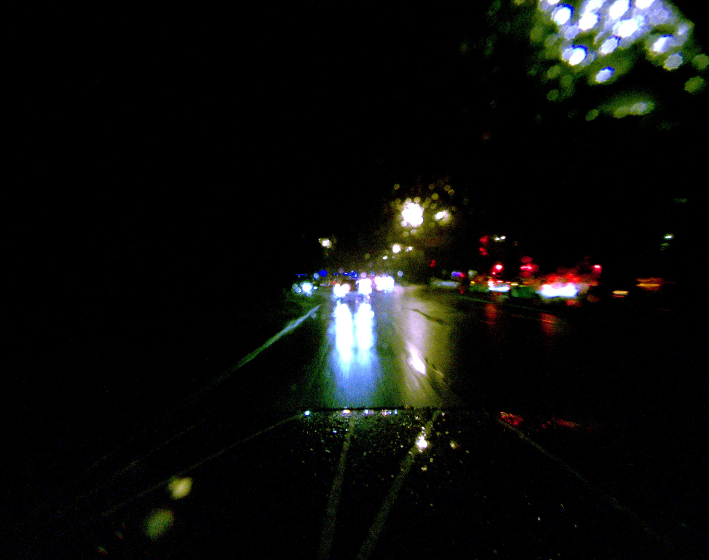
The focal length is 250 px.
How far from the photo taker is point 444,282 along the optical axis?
4321 centimetres

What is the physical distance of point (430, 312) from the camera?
1149cm

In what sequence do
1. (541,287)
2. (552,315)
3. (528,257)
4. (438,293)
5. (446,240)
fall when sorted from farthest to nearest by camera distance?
(528,257) > (446,240) > (438,293) > (541,287) > (552,315)

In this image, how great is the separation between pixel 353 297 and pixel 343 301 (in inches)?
39.0

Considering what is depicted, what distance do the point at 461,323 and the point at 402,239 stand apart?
73.4ft

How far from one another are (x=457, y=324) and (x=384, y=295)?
1522cm

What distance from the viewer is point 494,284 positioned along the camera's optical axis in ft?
66.5

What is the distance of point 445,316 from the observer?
10.4 metres

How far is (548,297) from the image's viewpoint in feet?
45.3

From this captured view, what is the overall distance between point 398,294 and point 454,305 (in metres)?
10.3

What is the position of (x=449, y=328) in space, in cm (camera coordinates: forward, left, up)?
(803, -302, -147)

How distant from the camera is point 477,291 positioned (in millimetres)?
22375

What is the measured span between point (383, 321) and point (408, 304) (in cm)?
627

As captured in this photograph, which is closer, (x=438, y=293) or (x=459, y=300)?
(x=459, y=300)

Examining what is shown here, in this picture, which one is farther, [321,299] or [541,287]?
[321,299]

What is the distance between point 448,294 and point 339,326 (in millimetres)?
15314

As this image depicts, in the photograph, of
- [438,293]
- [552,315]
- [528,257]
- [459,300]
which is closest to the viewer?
[552,315]

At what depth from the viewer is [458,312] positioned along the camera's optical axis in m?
11.6

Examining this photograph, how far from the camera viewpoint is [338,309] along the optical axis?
14.2 metres

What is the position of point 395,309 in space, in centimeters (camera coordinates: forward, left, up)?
(1328, -214, -144)

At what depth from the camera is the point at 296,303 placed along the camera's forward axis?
14588 millimetres

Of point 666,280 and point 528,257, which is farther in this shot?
point 528,257

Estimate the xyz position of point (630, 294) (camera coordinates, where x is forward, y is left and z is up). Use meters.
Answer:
(10.03, -11.06, -0.46)
